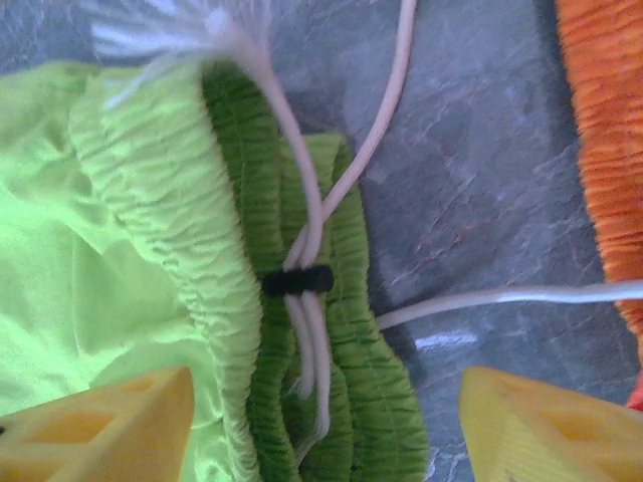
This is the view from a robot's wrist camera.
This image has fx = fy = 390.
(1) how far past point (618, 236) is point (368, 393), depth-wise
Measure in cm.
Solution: 3.1
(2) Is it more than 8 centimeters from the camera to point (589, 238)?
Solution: yep
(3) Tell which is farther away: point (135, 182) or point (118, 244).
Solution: point (118, 244)
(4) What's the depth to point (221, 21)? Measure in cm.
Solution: 15.0
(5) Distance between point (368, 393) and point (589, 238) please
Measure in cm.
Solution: 10.1
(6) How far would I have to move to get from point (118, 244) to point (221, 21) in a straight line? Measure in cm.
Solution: 9.5
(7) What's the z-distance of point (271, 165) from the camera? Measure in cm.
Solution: 13.8
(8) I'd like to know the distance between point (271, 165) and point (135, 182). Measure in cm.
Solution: 4.6
